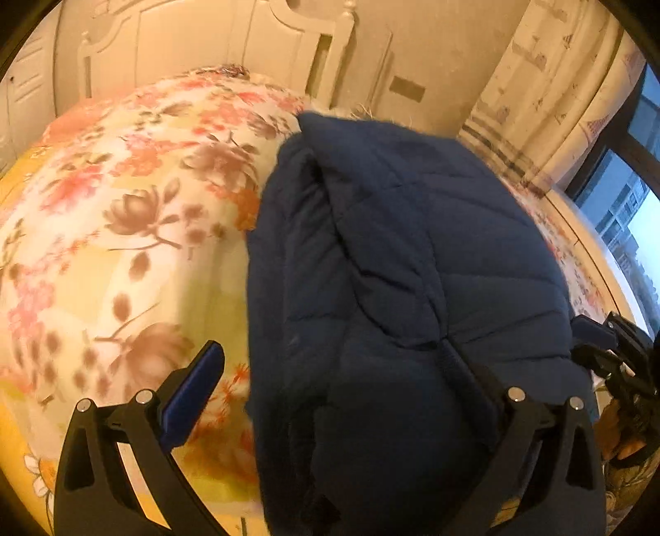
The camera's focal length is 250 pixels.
which nearer pixel [166, 159] or pixel [372, 384]: pixel [372, 384]
camera depth of pixel [375, 187]: 11.8 centimetres
pixel [221, 342] range from camera: 13.3 centimetres
